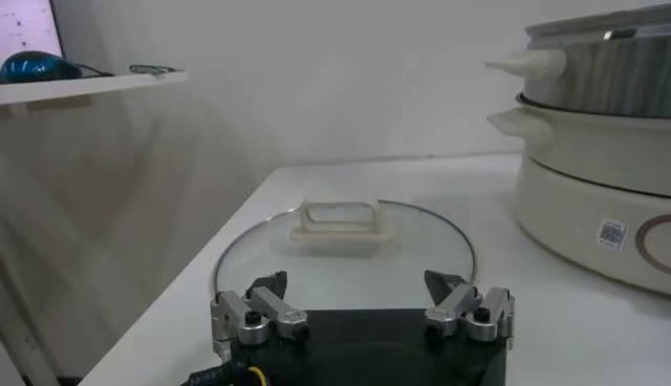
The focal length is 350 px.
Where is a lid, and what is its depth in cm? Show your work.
Pixel: (358, 266)
Opposite edges: (221, 257), (474, 253)
Apparent size = √((474 - 221)² + (257 - 253)²) = 253 px
Real size ≈ 28.8 cm
Distance from the camera = focal length · real size / apparent size = 350 · 28.8 / 253 = 39.8 cm
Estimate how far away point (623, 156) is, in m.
0.263
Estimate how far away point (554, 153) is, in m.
0.318
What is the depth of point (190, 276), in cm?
38.1
